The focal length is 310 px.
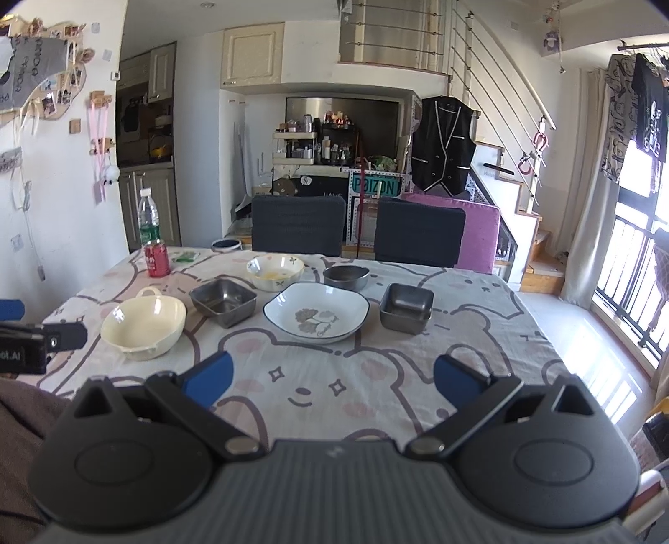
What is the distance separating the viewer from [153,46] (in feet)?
5.524

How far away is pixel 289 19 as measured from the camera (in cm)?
157.6

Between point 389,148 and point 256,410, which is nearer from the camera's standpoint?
point 256,410

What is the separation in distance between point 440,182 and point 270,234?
1.384 meters

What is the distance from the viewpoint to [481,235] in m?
2.011

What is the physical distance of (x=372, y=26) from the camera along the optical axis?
1818mm

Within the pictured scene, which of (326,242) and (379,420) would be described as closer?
(379,420)

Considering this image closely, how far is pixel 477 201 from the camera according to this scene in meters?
2.123

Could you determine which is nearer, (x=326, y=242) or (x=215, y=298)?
(x=215, y=298)

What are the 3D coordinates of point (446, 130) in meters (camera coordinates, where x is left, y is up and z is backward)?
(-0.780, 1.070, -1.879)

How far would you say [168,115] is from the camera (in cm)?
207.4

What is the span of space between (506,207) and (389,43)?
1631mm

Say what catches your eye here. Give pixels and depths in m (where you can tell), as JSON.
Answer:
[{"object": "handle", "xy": [149, 288]}, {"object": "red can", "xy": [156, 260], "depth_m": 0.730}, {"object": "square steel dish", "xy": [223, 301], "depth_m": 0.667}, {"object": "floral white bowl", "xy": [274, 272]}, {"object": "water bottle", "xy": [149, 221]}, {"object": "round dark bowl", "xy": [345, 277], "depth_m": 0.765}]

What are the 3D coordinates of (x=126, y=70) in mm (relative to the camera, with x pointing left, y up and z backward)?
(1903, 1949, -1847)

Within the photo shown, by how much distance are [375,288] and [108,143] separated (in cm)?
134.6

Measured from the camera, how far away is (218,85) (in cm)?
187.1

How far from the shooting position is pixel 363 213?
2.295 metres

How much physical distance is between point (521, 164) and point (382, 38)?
1.500m
